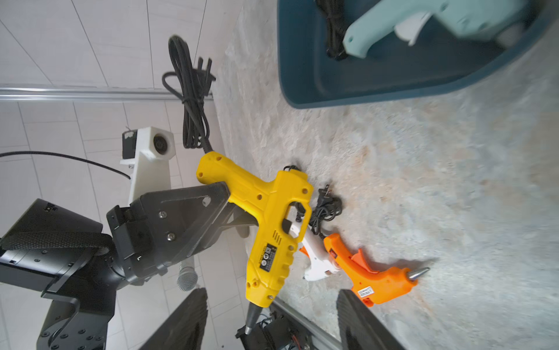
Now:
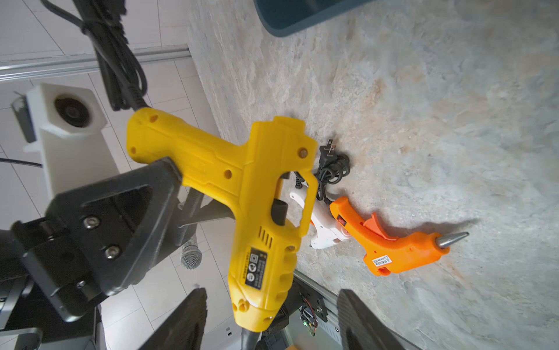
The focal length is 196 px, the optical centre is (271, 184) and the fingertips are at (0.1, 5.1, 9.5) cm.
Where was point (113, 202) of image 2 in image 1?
[179, 204]
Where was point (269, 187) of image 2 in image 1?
[283, 208]
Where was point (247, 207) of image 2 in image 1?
[268, 218]
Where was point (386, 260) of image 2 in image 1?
[369, 291]
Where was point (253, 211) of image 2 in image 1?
[271, 221]
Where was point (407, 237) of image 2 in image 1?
[386, 270]
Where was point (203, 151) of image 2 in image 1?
[246, 181]
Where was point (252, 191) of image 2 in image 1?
[272, 208]
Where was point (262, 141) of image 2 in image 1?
[282, 181]
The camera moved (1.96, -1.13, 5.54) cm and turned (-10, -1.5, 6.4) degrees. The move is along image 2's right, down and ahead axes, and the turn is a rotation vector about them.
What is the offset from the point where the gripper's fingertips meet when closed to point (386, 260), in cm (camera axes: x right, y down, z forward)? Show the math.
Same point in image 1: (369, 291)
Lens distortion: small, but non-square pixels can throw off triangulation
Depth ≈ 24.3 cm
Right of the camera ≈ 14.3 cm
Down from the camera ≈ 8.7 cm
Offset = (right, down, depth) - fingertips = (14.3, 8.7, 24.3) - (0.1, 5.1, 9.5) = (14.2, 3.6, 14.8) cm
Between the fingers? no
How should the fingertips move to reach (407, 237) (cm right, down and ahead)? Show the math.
Same point in image 1: (386, 270)
Lens distortion: small, but non-square pixels can throw off triangulation
Depth ≈ 21.5 cm
Right of the camera ≈ 15.0 cm
Down from the camera ≈ 5.3 cm
Offset = (right, down, depth) - fingertips = (15.0, 5.3, 21.5) - (0.1, 5.1, 9.5) = (14.9, 0.2, 12.0) cm
Between the fingers? no
